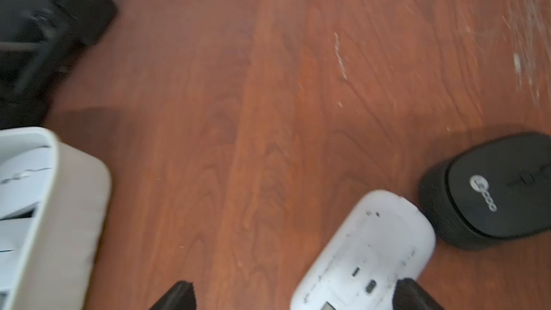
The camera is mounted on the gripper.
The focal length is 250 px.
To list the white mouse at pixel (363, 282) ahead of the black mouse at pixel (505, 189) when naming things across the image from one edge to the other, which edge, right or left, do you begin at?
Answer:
left
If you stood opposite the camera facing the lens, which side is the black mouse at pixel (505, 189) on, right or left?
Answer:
left
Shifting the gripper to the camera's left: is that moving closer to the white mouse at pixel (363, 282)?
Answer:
no
